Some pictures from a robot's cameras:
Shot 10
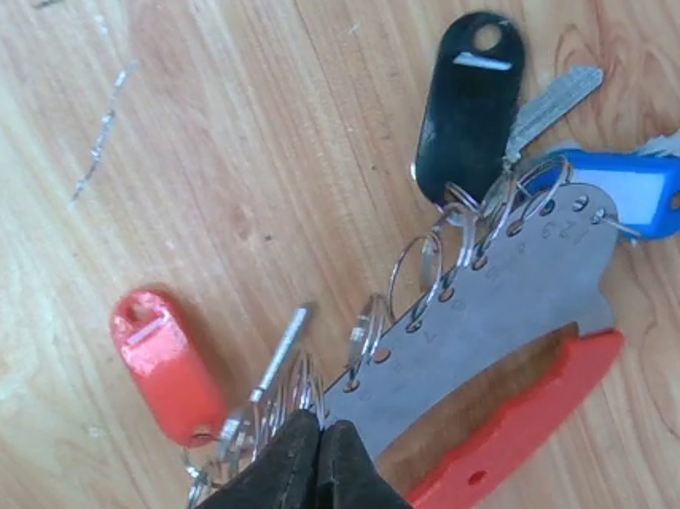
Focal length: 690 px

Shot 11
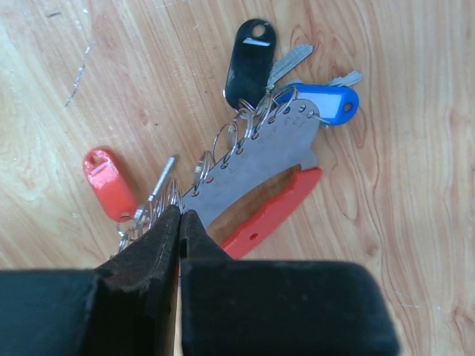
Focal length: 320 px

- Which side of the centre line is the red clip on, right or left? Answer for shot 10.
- left
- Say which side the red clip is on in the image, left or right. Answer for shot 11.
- left
